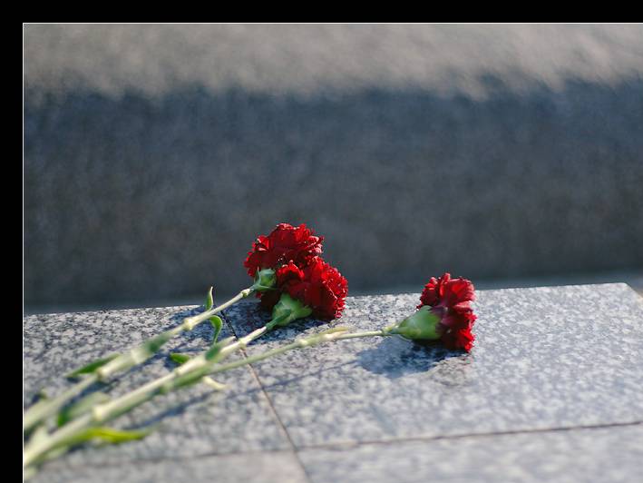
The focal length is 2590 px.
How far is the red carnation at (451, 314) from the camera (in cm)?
169.5
